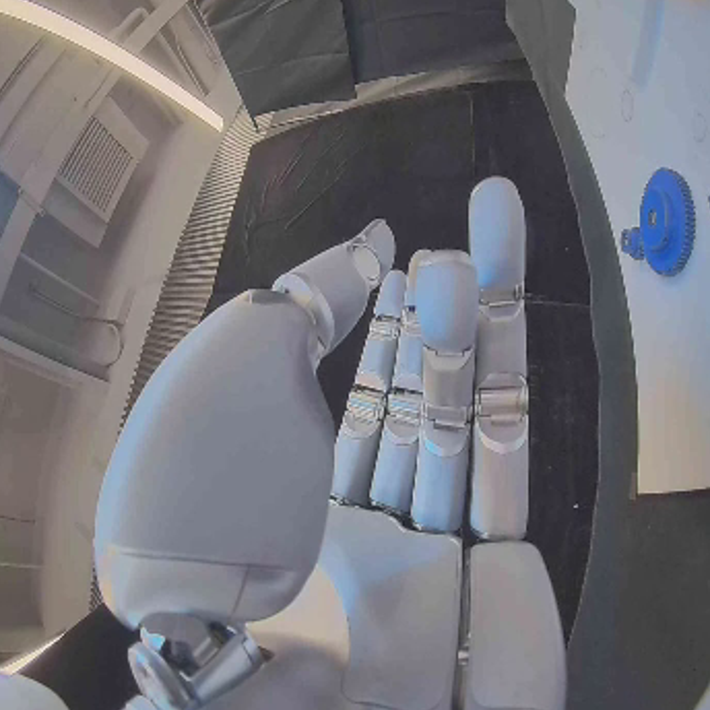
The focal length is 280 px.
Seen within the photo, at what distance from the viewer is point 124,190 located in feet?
4.176

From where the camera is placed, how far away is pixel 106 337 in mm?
1152

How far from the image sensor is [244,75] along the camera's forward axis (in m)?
0.942

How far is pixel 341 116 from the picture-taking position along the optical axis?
107.4 cm

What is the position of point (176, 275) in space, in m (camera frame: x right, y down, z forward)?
(-0.843, -0.304, 1.140)

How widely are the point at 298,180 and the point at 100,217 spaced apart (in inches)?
51.66

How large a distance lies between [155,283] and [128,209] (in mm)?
613

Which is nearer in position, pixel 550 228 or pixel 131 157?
pixel 550 228

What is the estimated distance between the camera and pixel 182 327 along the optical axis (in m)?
1.023

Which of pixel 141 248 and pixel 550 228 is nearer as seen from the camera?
pixel 550 228

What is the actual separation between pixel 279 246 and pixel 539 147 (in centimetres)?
97.4

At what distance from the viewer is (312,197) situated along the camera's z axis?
3.232ft

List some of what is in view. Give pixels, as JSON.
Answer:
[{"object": "blue gear", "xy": [665, 221]}]

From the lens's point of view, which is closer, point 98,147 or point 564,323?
point 564,323

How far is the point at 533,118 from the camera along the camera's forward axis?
2.582 ft

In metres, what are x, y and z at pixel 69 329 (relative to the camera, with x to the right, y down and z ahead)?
(-1.620, -0.106, 1.064)

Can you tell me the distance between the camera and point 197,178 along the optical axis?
1.331 m

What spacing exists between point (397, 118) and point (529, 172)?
0.530 meters
